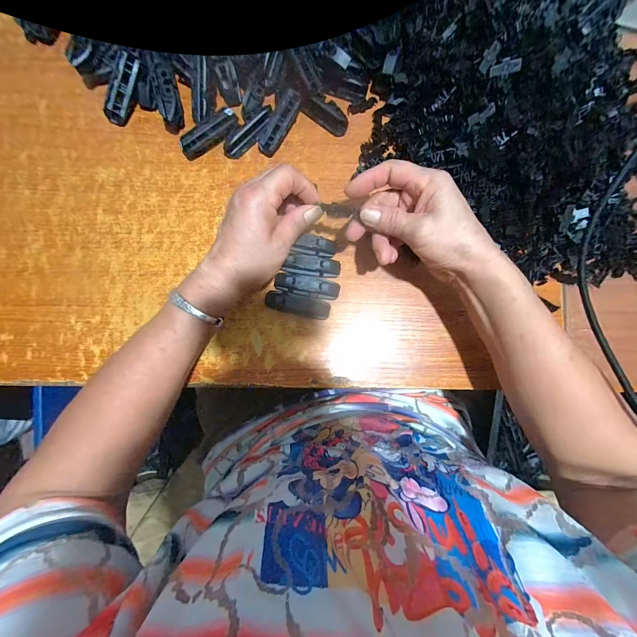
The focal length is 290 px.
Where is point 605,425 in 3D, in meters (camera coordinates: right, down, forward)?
(0.226, 0.084, 0.229)

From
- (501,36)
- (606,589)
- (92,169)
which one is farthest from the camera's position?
(92,169)

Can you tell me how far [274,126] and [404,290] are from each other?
0.243 m

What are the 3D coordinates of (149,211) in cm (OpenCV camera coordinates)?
(-20.0, -12.6, 34.2)

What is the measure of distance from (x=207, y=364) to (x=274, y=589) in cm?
21.7

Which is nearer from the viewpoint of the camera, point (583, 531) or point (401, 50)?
point (583, 531)

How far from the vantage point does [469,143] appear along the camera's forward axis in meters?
0.291

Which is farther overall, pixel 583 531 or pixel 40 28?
pixel 40 28

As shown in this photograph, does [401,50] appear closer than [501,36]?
No

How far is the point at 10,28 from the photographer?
354 millimetres

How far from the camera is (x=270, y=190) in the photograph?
242mm

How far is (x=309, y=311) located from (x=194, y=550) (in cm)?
22.7

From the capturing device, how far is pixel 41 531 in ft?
0.621

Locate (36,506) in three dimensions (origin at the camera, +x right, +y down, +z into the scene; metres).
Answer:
(-0.196, 0.131, 0.202)

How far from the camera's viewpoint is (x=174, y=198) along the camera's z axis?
0.343 m

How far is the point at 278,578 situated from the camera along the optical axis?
17.7cm

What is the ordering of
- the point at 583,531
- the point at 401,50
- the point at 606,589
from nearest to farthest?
1. the point at 606,589
2. the point at 583,531
3. the point at 401,50

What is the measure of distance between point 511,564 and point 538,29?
414 mm

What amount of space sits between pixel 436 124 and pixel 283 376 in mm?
322

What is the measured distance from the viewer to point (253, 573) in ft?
0.580

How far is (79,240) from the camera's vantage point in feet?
1.111

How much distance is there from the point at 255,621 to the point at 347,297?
27.1 centimetres

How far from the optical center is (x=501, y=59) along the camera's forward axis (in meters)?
0.267
